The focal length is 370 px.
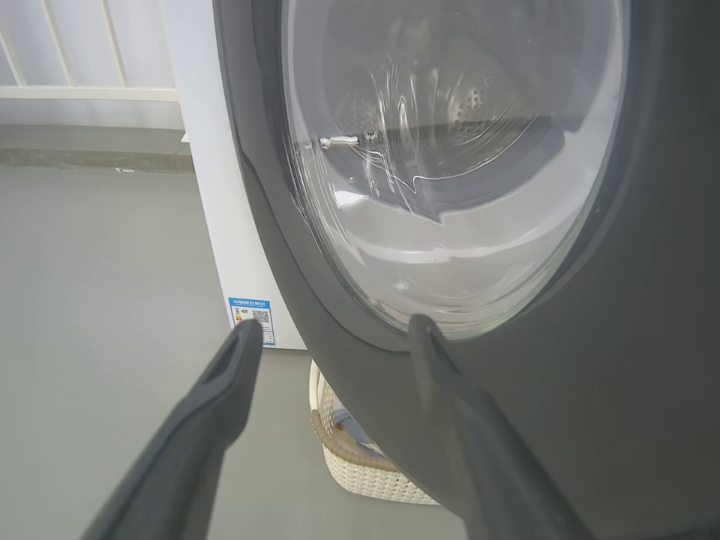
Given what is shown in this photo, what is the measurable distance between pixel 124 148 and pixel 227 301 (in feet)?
3.031

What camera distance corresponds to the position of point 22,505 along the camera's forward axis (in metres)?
0.436

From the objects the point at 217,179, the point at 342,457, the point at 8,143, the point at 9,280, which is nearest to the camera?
the point at 342,457

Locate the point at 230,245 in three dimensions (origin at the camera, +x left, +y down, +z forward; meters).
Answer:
(0.177, -0.032, 0.503)

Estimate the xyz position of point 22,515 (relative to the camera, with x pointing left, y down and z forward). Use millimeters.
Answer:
(410, 300, 426)

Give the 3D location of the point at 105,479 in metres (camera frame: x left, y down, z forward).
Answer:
(0.330, 0.272, 0.468)

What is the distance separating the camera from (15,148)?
43.13 inches

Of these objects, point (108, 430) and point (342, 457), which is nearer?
point (342, 457)

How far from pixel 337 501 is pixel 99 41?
1.321m

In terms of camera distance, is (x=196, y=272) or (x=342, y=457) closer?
(x=342, y=457)

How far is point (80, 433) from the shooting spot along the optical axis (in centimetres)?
51.1

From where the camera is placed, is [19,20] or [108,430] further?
[19,20]

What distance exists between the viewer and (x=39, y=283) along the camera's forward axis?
73.4cm

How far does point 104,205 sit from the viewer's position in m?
0.996

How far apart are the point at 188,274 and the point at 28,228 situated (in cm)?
48.3

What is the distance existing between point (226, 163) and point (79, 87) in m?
1.054

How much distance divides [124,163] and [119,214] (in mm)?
320

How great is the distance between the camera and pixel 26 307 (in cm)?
68.2

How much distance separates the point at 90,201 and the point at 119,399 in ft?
2.353

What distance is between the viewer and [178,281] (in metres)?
0.773

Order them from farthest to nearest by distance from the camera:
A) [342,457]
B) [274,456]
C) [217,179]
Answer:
[274,456] → [217,179] → [342,457]

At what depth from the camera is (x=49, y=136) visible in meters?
1.183

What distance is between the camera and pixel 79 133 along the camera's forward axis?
122.4 centimetres
